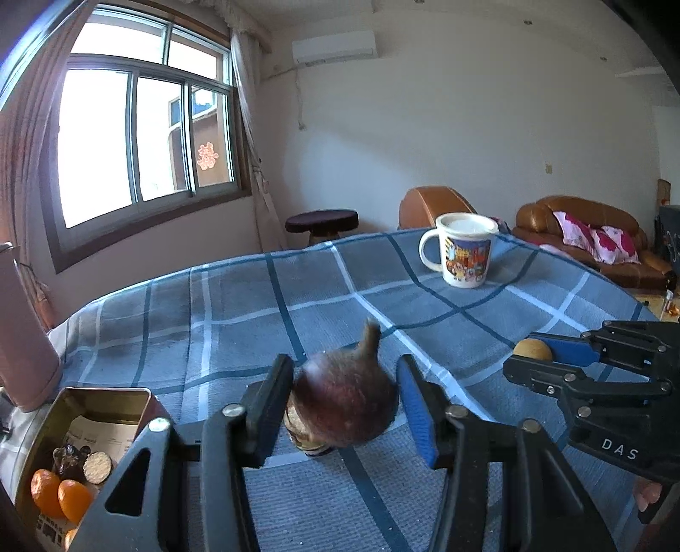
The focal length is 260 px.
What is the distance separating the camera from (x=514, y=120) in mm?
1726

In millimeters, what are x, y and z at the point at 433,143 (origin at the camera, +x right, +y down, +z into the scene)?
(851, -1396, 2041)

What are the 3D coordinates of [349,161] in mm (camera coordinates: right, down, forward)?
(73, -1251, 2267)

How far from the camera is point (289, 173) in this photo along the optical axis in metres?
2.39

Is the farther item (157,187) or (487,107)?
(487,107)

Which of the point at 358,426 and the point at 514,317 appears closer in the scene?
the point at 358,426

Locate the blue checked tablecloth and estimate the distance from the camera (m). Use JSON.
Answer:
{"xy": [239, 311], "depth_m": 0.334}

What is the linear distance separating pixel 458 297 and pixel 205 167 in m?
2.11

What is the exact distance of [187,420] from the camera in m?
0.18

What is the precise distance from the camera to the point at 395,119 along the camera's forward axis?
6.566 ft

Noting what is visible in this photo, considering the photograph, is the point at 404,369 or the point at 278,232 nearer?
the point at 404,369

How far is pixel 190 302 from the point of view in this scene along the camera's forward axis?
333mm

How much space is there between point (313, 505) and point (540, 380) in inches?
6.02

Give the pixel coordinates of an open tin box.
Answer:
(93, 415)

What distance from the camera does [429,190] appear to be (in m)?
1.37

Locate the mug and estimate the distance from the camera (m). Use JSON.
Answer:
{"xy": [466, 251], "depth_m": 0.342}

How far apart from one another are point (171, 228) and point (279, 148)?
4.965 ft

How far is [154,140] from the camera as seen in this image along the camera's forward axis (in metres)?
1.10

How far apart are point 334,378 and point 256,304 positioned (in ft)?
0.88

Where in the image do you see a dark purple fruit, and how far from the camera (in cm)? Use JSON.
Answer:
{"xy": [345, 404], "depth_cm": 10.0}

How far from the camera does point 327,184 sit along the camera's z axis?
240.2 centimetres
